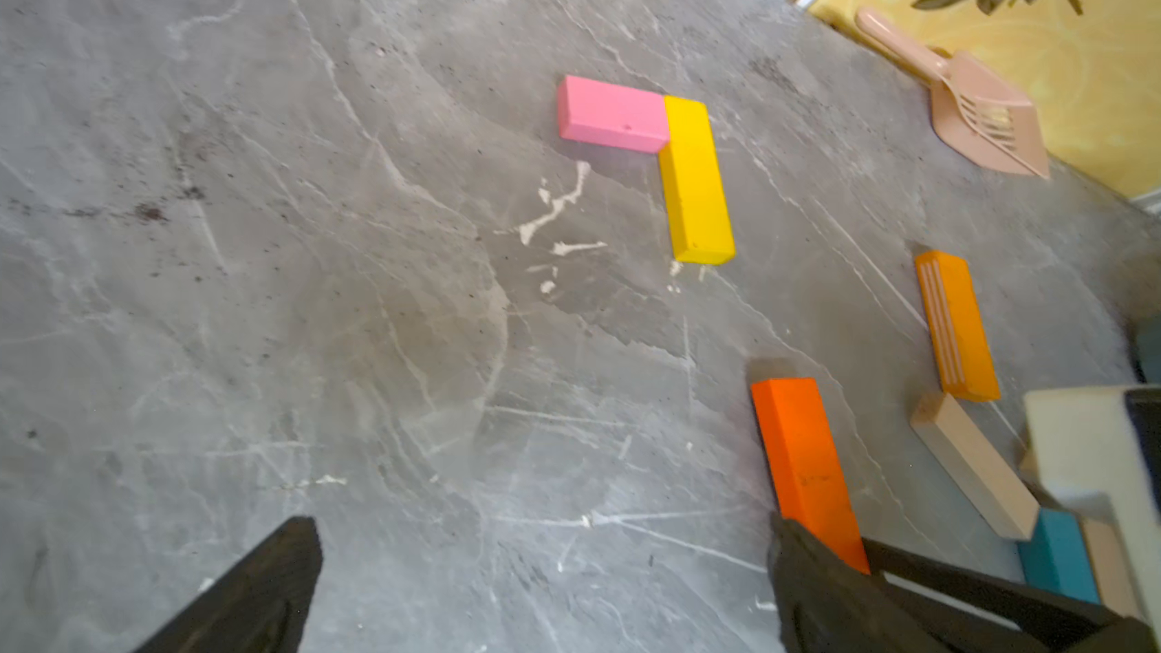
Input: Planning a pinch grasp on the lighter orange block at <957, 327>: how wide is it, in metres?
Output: 0.033
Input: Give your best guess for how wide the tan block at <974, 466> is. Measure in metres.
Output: 0.028
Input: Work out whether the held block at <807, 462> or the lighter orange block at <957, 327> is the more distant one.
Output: lighter orange block
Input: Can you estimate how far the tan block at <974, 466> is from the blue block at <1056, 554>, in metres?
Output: 0.054
